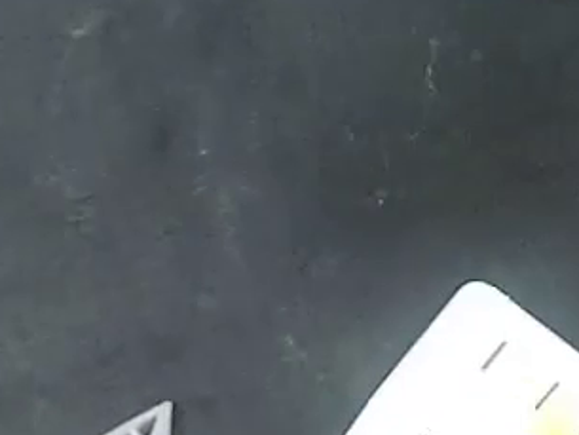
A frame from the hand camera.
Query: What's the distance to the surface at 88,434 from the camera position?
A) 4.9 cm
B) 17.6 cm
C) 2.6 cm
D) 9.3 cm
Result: B
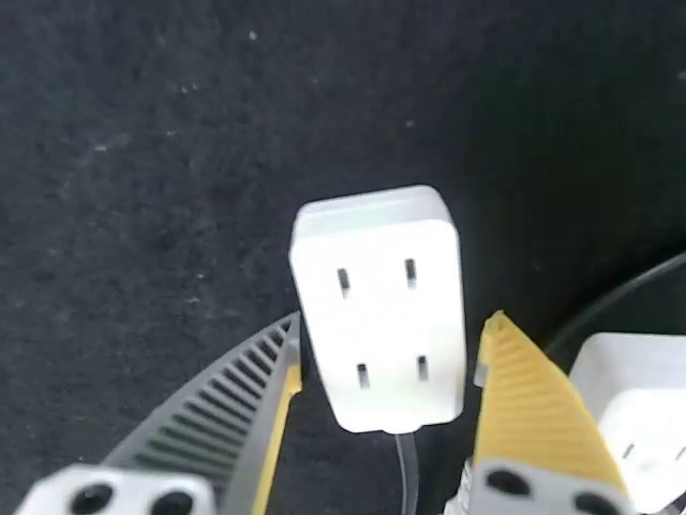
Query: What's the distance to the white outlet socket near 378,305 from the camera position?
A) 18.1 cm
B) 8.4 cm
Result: B
